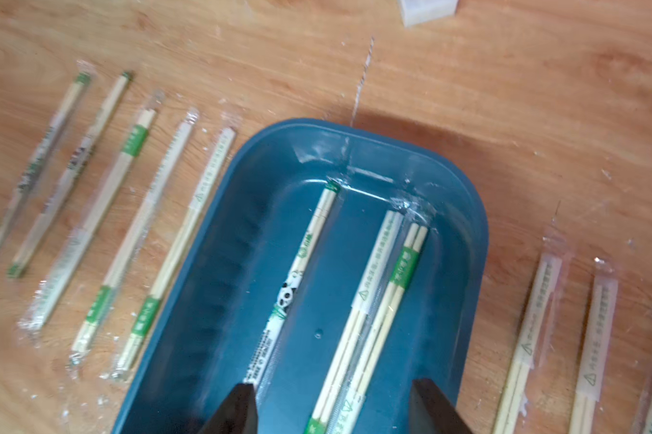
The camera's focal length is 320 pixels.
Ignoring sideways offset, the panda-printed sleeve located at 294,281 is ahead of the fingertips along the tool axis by 13 cm.
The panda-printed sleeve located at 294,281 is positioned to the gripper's left.
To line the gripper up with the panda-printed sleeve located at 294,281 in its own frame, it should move 3 cm to the left and 6 cm down.
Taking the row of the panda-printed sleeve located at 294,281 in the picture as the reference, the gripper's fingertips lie below it.
